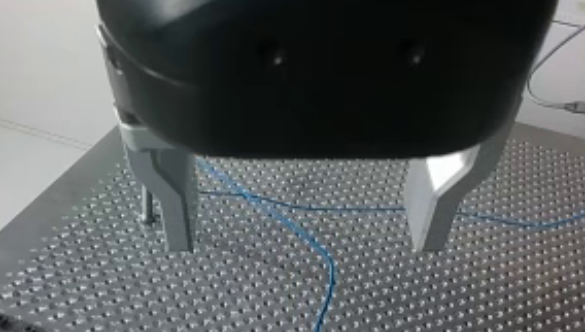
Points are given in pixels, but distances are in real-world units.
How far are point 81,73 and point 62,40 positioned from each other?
0.334 feet

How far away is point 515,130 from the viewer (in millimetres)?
1015

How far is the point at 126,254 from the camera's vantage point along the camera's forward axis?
26.08 inches

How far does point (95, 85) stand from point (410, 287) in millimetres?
1373

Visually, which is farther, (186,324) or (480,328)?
(480,328)

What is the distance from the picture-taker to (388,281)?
0.687 meters

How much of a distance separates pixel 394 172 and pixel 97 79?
118.8 cm

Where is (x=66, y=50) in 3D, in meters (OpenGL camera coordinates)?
(-0.641, 0.327, -1.773)

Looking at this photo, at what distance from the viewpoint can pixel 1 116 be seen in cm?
198.6

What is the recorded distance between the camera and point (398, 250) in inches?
28.88

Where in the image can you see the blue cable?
(316, 330)

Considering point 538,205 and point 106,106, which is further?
point 106,106

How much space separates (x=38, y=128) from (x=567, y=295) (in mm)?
1699

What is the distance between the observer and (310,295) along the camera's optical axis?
0.652 meters

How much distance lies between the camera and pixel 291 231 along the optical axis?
735 mm

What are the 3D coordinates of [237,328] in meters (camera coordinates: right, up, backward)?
(-0.053, -0.159, -0.600)

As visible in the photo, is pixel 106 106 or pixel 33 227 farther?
pixel 106 106

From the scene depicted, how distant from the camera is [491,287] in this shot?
0.702m
